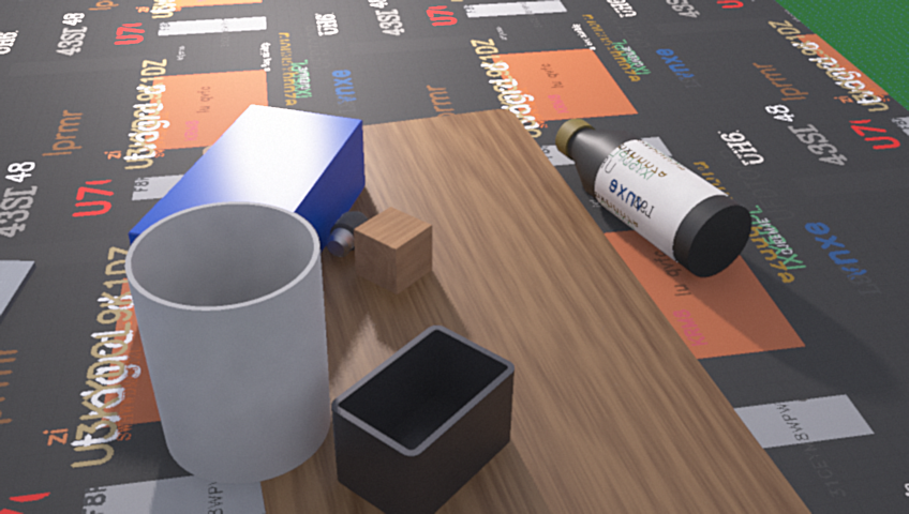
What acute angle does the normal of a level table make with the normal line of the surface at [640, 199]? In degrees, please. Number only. 66
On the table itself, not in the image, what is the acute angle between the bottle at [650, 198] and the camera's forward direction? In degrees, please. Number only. 31
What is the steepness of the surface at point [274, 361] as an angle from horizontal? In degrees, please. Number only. 89
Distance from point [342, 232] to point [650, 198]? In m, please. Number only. 0.205
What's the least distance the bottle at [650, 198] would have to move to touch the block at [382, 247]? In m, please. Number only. 0.132
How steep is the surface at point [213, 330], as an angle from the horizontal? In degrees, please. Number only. 90
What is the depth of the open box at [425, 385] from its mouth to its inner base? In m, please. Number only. 0.048
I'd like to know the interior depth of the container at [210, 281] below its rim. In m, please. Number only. 0.109
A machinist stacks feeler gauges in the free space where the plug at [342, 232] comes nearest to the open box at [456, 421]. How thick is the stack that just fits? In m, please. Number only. 0.142
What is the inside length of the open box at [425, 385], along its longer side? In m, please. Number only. 0.076
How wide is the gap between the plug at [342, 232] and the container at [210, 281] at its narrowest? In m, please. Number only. 0.110
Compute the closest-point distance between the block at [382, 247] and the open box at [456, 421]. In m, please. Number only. 0.096
